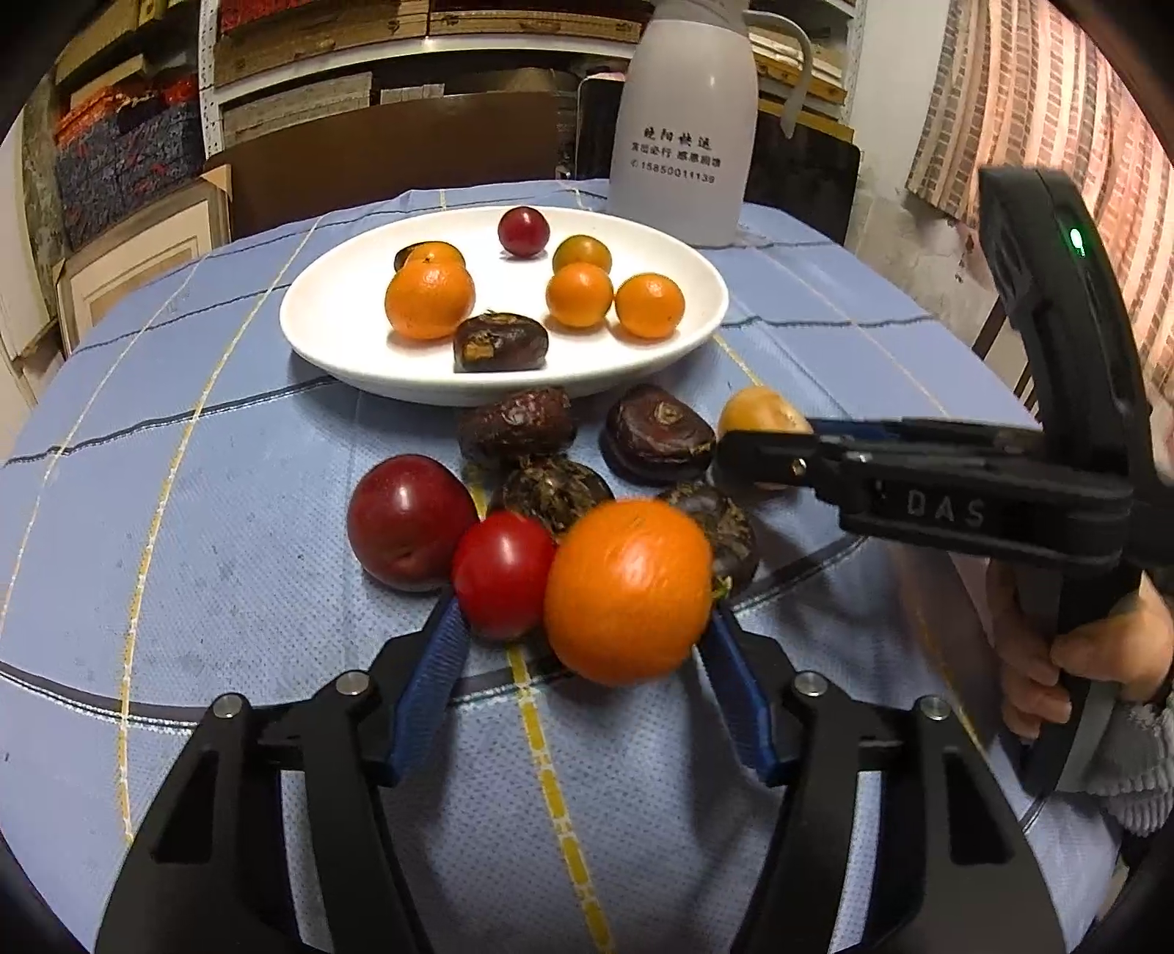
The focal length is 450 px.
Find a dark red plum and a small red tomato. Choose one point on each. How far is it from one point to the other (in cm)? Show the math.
Dark red plum: pixel (412, 522), depth ≈ 11.5 cm
Small red tomato: pixel (503, 574), depth ≈ 10.6 cm
Gap across the image ≈ 2.9 cm
Depth gap = 11.5 - 10.6 = 0.9 cm
Total distance = sqrt(gap across the image^2 + depth gap^2) = sqrt(2.9^2 + 0.9^2) = 3.0 cm
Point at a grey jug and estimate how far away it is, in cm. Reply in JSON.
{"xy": [683, 125], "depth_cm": 29.4}
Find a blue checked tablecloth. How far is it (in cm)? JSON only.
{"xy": [221, 514], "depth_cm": 14.5}
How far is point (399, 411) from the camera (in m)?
0.190
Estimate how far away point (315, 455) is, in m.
0.170
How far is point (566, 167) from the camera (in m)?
0.954
